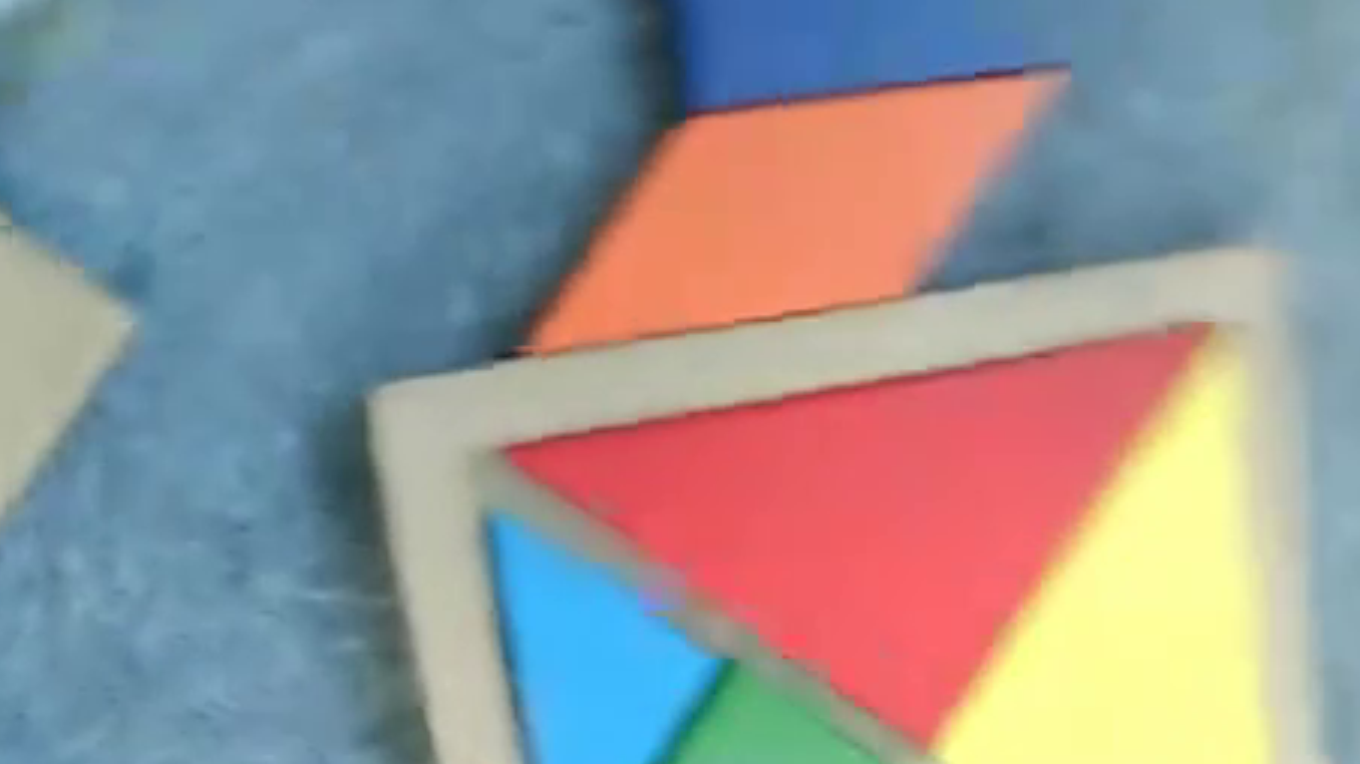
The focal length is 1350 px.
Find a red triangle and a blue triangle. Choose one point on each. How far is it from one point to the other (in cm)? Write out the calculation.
Red triangle: at (877, 524), depth ≈ 17.5 cm
Blue triangle: at (609, 681), depth ≈ 16.9 cm
Gap across the image ≈ 3.9 cm
Depth gap = 17.5 - 16.9 = 0.6 cm
Distance = √(gap across the image² + depth gap²) = √(3.9² + 0.6²) = 3.9 cm
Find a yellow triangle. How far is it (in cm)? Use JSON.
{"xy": [1111, 726], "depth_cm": 18.7}
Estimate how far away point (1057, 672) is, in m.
0.184
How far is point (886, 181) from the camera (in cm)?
17.0
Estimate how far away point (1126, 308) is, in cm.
18.1
